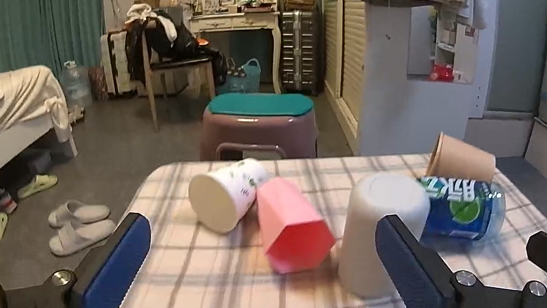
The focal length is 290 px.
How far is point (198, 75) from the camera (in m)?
2.731
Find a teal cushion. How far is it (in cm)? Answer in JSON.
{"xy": [261, 105], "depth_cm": 86.0}
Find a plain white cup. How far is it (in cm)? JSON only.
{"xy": [366, 235], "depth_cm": 20.8}
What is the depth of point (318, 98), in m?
2.415
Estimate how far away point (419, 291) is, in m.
0.067
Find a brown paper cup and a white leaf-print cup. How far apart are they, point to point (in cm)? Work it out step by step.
Brown paper cup: at (462, 162), depth ≈ 30.6 cm
White leaf-print cup: at (226, 198), depth ≈ 30.0 cm
Difference across the image ≈ 29.0 cm
Depth difference = 30.6 − 30.0 = 0.6 cm
Distance = √(difference across the image² + depth difference²) = √(29.0² + 0.6²) = 29.0 cm
